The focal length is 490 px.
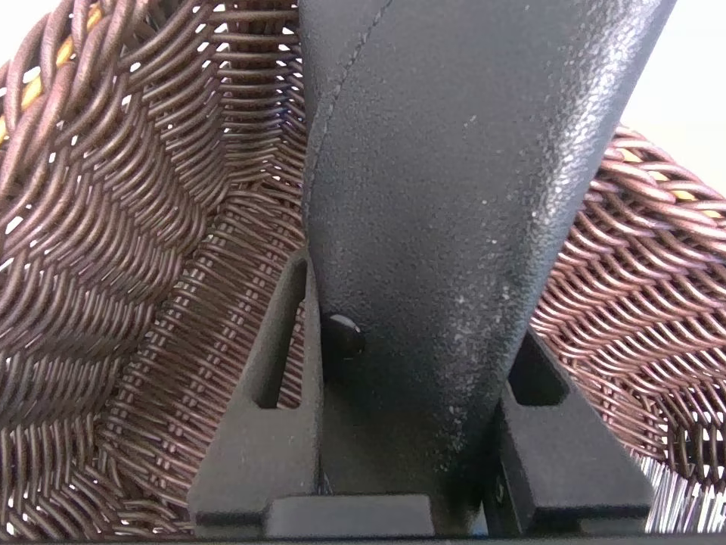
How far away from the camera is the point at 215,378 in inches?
7.44

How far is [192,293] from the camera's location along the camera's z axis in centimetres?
19.3

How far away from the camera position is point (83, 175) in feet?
0.412

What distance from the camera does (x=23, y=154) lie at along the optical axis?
0.105m

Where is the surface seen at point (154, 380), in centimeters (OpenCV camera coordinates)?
(-8.0, 4.1, 18.3)

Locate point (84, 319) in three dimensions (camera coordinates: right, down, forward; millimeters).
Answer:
(-87, 14, 148)

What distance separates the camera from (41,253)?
0.398 ft

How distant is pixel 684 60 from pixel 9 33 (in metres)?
0.388

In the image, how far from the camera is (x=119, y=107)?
12.6 centimetres

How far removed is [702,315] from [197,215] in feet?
0.649

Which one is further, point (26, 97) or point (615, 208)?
point (615, 208)

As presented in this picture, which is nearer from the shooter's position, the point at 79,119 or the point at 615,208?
the point at 79,119

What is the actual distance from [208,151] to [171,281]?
5.3 cm

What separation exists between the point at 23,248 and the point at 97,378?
6.9cm

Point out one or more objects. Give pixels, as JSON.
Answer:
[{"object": "black case", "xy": [452, 190]}]

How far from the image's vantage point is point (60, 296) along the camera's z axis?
5.21 inches

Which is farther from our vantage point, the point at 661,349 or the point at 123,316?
the point at 661,349

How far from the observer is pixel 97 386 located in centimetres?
16.9
